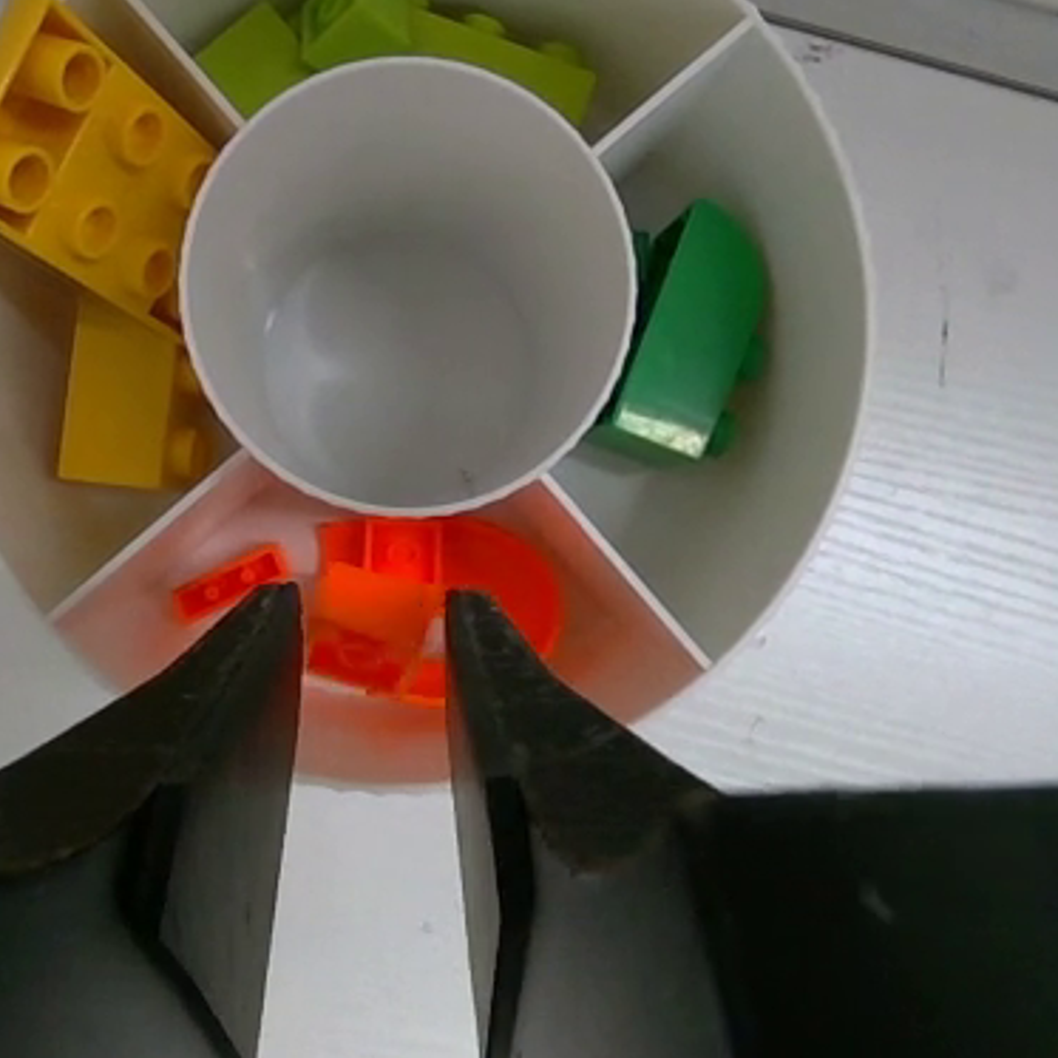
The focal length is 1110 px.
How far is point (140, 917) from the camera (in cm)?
6.8
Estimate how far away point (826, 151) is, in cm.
17.6
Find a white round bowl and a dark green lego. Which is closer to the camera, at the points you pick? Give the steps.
White round bowl: pixel (826, 160), depth ≈ 17.6 cm
Dark green lego: pixel (693, 330), depth ≈ 21.0 cm
Compare the depths: 17.6 < 21.0
Answer: white round bowl
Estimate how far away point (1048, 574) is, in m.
0.27
